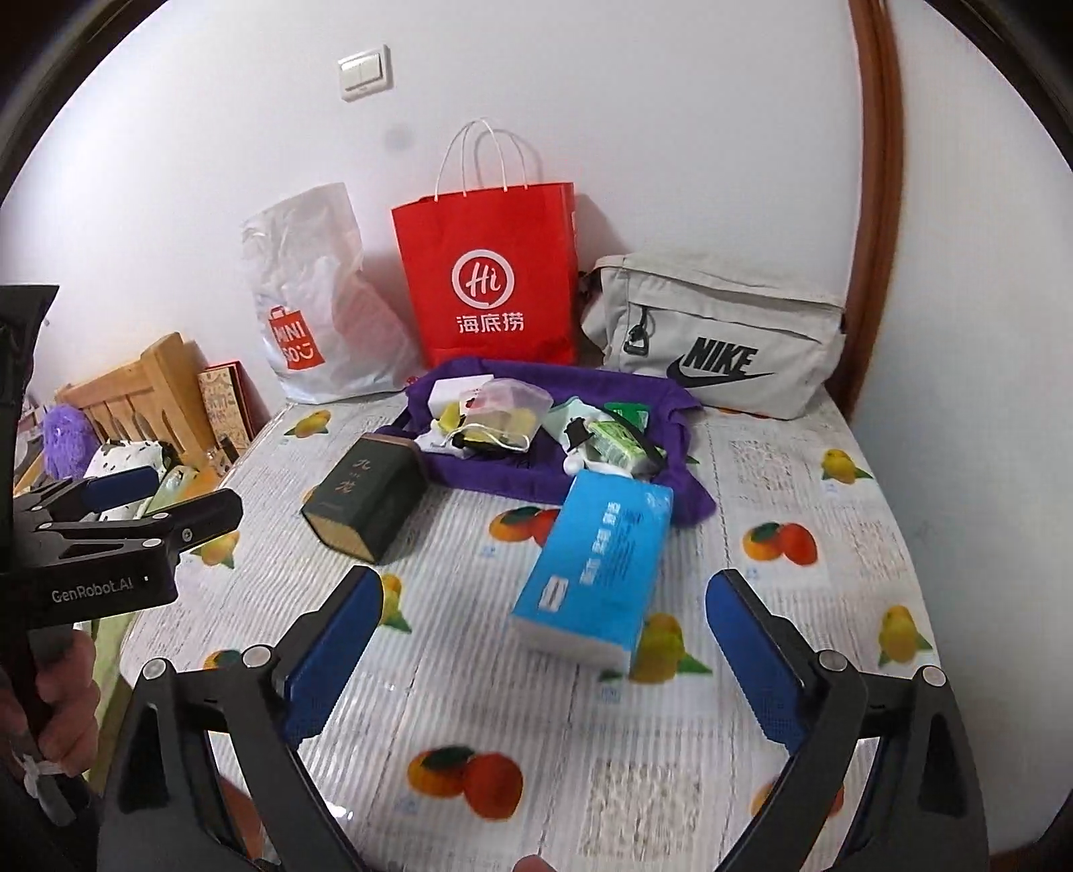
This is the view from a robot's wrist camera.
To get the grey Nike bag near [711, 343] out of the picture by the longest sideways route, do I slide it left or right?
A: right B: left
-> B
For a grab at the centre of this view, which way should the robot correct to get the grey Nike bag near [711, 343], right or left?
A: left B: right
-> B
